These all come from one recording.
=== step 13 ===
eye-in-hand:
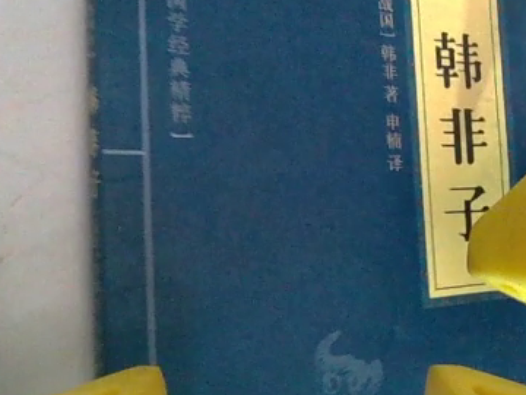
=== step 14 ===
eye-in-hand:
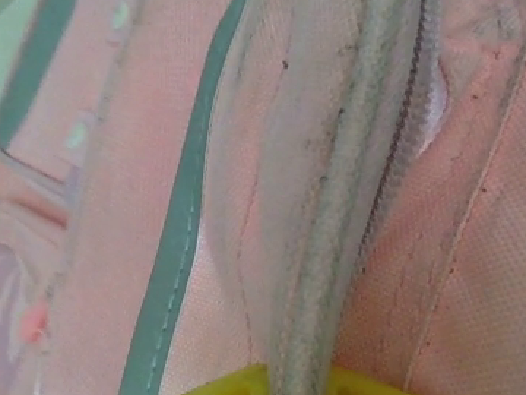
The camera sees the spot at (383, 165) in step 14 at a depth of 80mm.
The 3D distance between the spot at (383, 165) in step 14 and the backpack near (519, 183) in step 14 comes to 25mm.
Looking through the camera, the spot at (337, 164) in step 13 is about 143mm away.
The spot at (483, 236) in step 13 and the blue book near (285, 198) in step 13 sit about 48mm from each other.
